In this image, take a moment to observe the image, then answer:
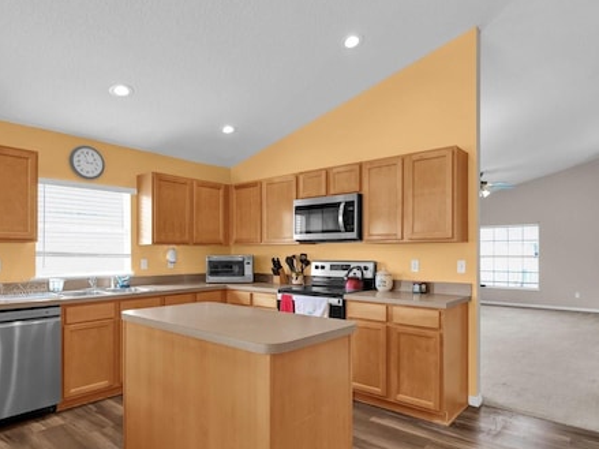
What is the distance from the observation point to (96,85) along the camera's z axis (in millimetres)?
3422

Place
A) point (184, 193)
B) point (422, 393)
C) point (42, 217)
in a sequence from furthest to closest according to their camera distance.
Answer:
point (184, 193) → point (42, 217) → point (422, 393)

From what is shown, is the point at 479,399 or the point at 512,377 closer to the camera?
the point at 479,399

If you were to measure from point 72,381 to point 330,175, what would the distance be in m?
3.17

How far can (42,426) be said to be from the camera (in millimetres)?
2952

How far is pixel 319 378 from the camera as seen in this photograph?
1.88 metres

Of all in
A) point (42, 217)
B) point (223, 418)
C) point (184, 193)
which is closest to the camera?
point (223, 418)

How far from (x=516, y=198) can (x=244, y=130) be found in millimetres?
7423

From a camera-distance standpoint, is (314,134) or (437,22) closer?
(437,22)

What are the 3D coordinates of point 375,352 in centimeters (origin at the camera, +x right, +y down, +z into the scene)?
(67, 113, 348)

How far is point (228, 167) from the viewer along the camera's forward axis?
5.68 meters

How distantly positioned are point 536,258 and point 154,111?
346 inches

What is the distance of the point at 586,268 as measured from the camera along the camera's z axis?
27.9ft

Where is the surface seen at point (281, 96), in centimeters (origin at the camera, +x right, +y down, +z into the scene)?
(-19, -132, 424)

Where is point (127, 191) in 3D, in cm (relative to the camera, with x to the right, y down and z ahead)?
(-197, -37, 452)

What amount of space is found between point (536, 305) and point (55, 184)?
9.58 meters

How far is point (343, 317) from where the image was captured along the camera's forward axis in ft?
12.2

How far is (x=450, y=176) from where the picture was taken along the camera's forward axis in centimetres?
349

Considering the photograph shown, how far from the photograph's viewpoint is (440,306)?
3.12 meters

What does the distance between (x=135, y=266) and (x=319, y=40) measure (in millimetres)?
3097

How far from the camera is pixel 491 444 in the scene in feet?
9.16

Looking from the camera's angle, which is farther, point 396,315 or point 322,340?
point 396,315

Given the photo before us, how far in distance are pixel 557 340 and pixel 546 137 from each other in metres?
3.05
